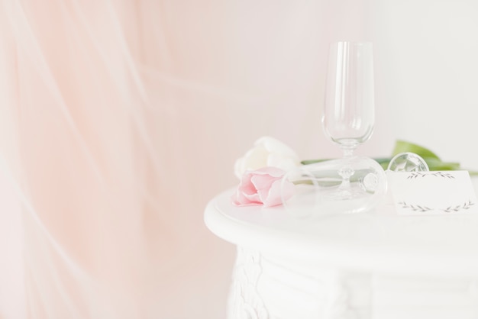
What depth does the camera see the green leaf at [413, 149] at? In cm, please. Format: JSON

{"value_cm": 121}

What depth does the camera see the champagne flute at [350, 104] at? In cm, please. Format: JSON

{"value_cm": 98}

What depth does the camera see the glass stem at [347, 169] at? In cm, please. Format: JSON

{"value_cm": 100}

